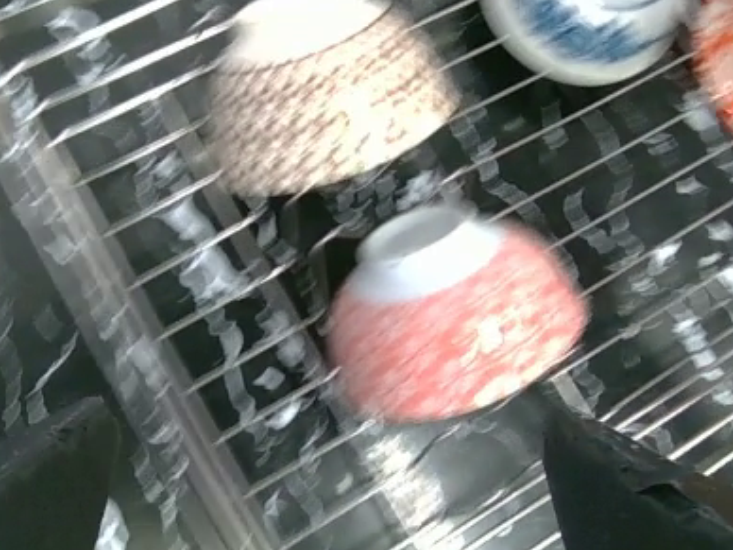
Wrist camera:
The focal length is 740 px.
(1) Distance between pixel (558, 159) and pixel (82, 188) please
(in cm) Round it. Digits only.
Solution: 28
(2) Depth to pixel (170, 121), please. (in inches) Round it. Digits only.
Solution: 16
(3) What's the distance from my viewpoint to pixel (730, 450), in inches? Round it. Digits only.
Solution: 17
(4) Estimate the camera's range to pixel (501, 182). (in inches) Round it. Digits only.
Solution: 17
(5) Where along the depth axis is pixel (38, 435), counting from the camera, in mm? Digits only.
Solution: 115
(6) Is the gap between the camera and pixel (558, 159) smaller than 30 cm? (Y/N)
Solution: N.
